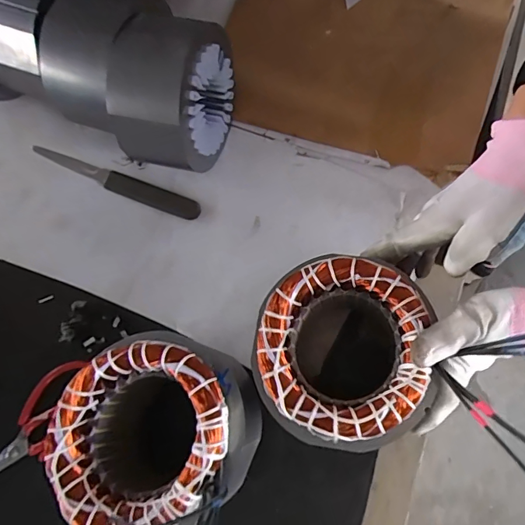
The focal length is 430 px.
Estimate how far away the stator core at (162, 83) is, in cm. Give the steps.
Opposite edges: (168, 12), (167, 166)
Actual size parallel to the image plane ≈ 16.7 cm
Apparent size = √((168 - 167)² + (166 - 12)²) = 154 px
Distance = focal length · actual size / apparent size = 430 · 16.7 / 154 = 46.6 cm
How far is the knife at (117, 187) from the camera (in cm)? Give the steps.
Opposite edges: (33, 150), (200, 212)
Actual size parallel to the image plane ≈ 21.0 cm
Apparent size = √((200 - 33)² + (212 - 150)²) = 178 px
Distance = focal length · actual size / apparent size = 430 · 21.0 / 178 = 50.7 cm
